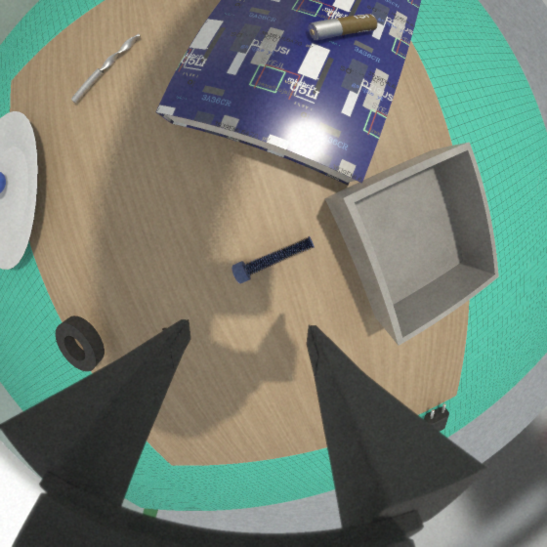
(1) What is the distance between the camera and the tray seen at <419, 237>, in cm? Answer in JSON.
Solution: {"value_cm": 18.4}
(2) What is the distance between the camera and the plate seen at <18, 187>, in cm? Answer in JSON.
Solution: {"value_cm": 15.5}
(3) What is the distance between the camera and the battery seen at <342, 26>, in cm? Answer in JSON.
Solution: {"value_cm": 10.0}
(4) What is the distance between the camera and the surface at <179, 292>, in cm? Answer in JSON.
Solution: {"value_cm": 19.7}
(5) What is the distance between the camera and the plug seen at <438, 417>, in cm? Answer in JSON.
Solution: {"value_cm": 24.1}
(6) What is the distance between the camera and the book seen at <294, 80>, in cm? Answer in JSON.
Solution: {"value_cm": 12.4}
